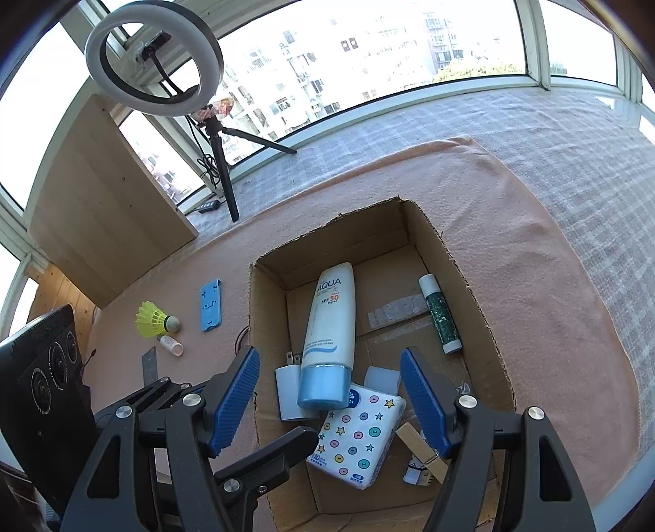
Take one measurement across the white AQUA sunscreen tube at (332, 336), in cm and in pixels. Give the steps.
True size: about 4.2 cm
Opposite edges: (305, 333), (355, 339)
Apparent size = sqrt((355 - 305)^2 + (339 - 333)^2) = 50 px
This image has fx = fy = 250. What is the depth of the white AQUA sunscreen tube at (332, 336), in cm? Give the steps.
Depth = focal length * true size / apparent size = 250 * 4.2 / 50 = 21.0 cm
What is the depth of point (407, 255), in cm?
25.0
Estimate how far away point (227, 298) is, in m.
0.34
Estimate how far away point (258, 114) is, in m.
0.44
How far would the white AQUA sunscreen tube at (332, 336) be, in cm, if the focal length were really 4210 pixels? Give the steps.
Depth = focal length * true size / apparent size = 4210 * 4.2 / 50 = 353.6 cm
